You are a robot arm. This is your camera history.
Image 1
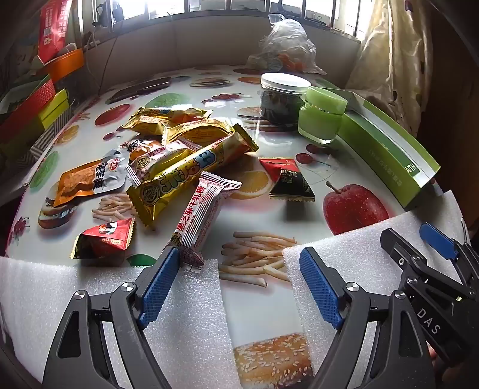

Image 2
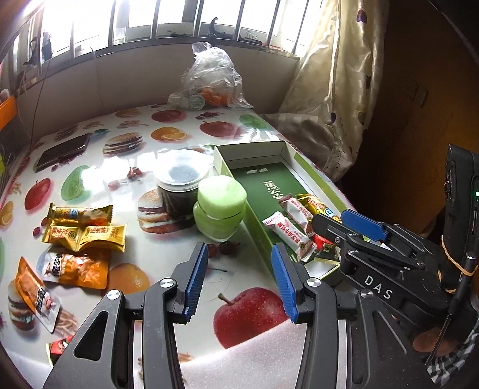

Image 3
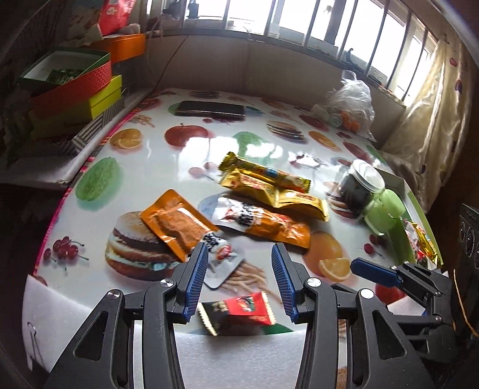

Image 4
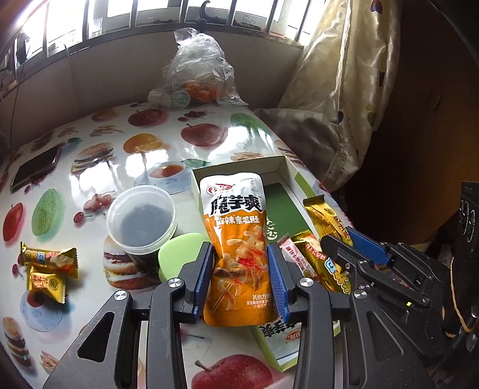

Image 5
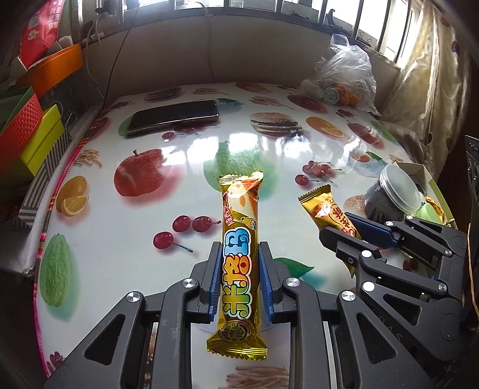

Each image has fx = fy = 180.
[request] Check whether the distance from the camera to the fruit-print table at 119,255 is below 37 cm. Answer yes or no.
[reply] yes
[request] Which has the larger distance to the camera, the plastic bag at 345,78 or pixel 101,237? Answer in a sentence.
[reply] Between the plastic bag at 345,78 and pixel 101,237, the object deeper in the scene is the plastic bag at 345,78.
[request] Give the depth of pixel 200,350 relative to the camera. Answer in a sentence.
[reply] Seen from the camera, pixel 200,350 lies at a depth of 11.1 cm.
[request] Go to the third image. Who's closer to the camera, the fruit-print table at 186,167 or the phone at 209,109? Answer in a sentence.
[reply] Of the fruit-print table at 186,167 and the phone at 209,109, nearest the camera position is the fruit-print table.
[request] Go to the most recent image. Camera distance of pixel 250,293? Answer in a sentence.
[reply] In camera coordinates, pixel 250,293 has a depth of 9.6 cm.
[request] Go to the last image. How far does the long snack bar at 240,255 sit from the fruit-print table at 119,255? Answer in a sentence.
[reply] The real-world distance between the fruit-print table at 119,255 and the long snack bar at 240,255 is approximately 12.8 cm.
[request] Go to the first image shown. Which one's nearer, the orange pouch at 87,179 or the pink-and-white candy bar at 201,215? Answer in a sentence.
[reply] Comparing how far the orange pouch at 87,179 and the pink-and-white candy bar at 201,215 are from the camera, the nearer is the pink-and-white candy bar.
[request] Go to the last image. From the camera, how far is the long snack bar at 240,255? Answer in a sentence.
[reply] The estimated depth of the long snack bar at 240,255 from the camera is 10.5 cm.
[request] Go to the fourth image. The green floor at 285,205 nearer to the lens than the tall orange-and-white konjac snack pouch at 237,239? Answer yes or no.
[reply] no
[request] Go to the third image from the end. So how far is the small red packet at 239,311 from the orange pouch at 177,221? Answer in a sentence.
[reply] The small red packet at 239,311 and the orange pouch at 177,221 are 11.5 cm apart.
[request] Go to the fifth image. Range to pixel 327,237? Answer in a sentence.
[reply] The depth of pixel 327,237 is 13.0 cm.
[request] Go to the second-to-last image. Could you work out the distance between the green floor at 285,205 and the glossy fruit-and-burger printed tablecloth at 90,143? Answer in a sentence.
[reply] From the green floor at 285,205 to the glossy fruit-and-burger printed tablecloth at 90,143 it is 39.1 cm.
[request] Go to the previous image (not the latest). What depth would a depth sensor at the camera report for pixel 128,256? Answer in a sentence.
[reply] The distance from the camera to pixel 128,256 is 17.7 cm.
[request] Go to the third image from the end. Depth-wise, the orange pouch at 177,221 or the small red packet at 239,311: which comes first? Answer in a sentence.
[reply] Between the small red packet at 239,311 and the orange pouch at 177,221, the nearer to the camera turns out to be the small red packet.
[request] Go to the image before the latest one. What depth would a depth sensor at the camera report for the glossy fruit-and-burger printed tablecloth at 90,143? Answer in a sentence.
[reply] The depth of the glossy fruit-and-burger printed tablecloth at 90,143 is 27.3 cm.
